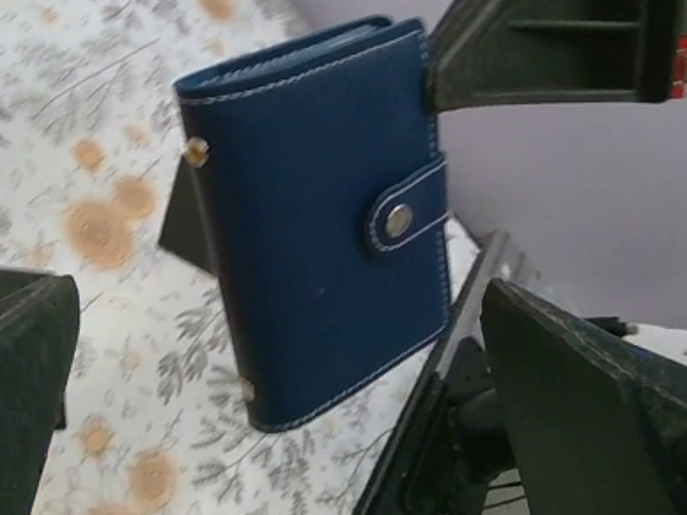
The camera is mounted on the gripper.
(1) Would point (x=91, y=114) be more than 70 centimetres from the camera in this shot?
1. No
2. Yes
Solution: 1
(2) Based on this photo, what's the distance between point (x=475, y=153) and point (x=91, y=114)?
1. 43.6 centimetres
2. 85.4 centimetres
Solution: 1
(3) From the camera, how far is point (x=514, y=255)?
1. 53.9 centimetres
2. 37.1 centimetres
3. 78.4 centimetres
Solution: 3
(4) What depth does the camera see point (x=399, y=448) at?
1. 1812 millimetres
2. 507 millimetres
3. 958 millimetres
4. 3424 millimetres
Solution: 2
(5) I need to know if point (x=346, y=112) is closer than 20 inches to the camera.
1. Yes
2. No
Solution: 1
